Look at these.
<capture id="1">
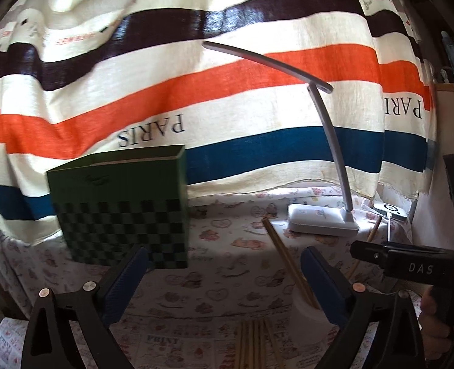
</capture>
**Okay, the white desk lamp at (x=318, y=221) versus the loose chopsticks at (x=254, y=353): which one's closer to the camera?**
loose chopsticks

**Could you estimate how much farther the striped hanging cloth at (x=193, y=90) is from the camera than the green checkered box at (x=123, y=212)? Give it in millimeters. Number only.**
127

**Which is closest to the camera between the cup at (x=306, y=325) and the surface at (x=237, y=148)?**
cup at (x=306, y=325)

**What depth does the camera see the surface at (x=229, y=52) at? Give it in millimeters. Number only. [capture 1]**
271

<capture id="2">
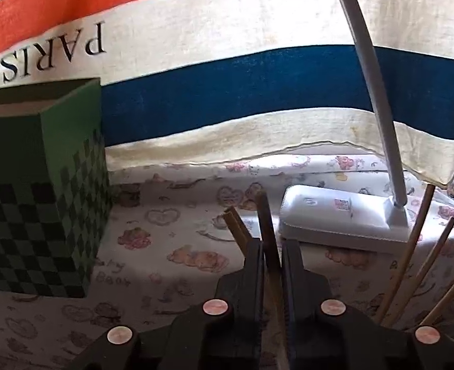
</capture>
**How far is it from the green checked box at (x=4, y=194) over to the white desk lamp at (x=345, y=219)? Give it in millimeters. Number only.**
269

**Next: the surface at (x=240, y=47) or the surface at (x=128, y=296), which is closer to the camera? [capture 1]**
surface at (x=128, y=296)

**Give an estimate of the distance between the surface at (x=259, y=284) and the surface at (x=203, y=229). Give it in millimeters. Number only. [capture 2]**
191

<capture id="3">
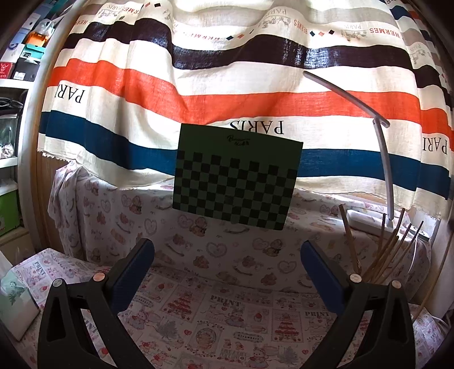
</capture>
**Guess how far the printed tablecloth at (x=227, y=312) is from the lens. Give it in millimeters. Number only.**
234

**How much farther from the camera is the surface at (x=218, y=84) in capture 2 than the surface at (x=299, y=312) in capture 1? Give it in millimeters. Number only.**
89

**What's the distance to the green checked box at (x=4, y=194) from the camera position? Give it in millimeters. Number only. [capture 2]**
153

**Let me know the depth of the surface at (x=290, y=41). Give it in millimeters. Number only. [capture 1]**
241

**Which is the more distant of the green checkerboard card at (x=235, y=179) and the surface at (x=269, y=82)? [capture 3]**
surface at (x=269, y=82)

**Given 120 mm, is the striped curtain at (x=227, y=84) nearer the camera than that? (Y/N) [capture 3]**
N

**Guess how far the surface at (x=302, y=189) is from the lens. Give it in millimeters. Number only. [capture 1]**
373

